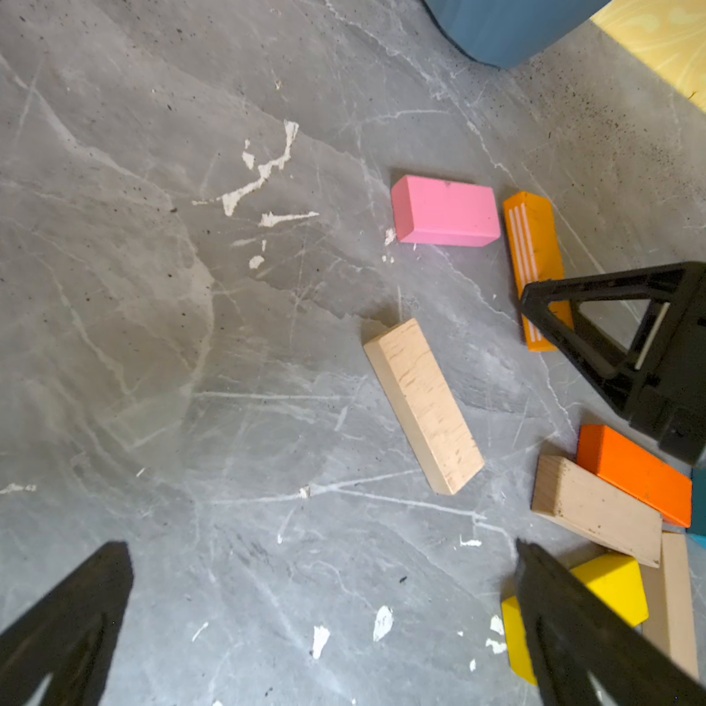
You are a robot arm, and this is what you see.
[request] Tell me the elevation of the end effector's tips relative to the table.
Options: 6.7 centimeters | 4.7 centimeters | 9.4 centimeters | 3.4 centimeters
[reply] 6.7 centimeters
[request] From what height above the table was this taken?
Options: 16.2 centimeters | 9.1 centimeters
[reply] 16.2 centimeters
